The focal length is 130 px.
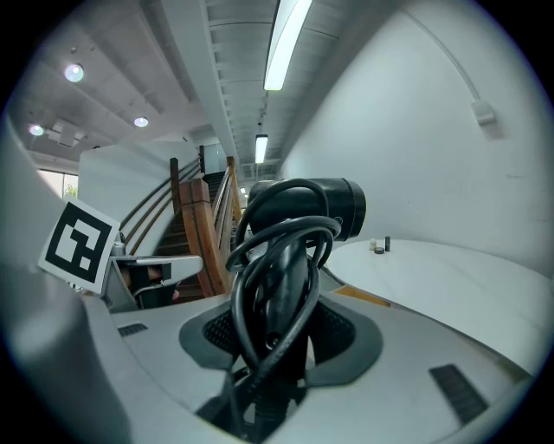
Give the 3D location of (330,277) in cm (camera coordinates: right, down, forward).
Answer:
(72.9, 75.9, 170.5)

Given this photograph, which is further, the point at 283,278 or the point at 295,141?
the point at 295,141

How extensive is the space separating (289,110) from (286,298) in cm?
262.1

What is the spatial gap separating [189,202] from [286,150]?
8.930 ft

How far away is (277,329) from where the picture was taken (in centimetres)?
6.9

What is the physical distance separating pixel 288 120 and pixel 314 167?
1.229 meters

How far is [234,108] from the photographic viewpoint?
1.563 meters

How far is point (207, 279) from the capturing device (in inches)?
32.08

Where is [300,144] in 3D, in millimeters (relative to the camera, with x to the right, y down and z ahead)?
(384, -1376, 2054)

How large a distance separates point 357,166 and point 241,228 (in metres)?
1.245

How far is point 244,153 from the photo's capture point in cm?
314.4

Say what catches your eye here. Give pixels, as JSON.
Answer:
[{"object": "coiled cord", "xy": [260, 286]}]

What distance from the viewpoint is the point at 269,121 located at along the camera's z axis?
2.055m

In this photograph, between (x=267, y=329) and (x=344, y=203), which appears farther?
(x=344, y=203)

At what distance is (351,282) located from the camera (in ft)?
1.253

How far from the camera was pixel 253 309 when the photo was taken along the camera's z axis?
83 mm

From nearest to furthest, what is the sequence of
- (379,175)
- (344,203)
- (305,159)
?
(344,203) < (379,175) < (305,159)

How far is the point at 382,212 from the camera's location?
82.3 cm
